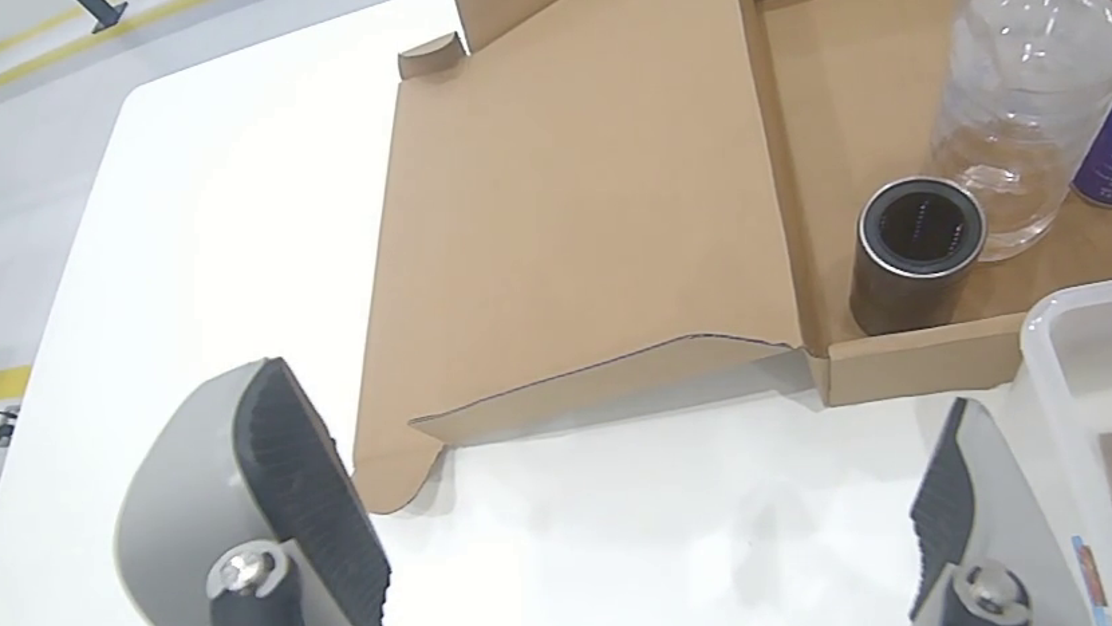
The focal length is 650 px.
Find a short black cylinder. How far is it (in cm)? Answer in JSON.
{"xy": [922, 229], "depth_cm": 28.4}
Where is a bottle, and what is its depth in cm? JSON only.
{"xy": [1052, 18], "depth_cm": 20.4}
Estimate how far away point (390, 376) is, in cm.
39.0
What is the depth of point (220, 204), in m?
0.51
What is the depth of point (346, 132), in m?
0.50
